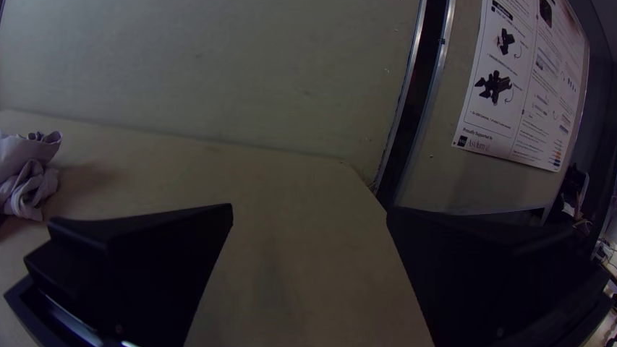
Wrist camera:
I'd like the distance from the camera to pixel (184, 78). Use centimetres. Approximately 47.4 centimetres.
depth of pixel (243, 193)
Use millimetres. Approximately 369 millimetres.
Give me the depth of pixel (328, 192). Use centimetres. Approximately 43.3 centimetres.
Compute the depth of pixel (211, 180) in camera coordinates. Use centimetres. Approximately 37.8 centimetres.
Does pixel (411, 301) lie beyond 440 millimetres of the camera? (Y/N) N.
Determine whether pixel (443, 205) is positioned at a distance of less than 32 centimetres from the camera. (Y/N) N.
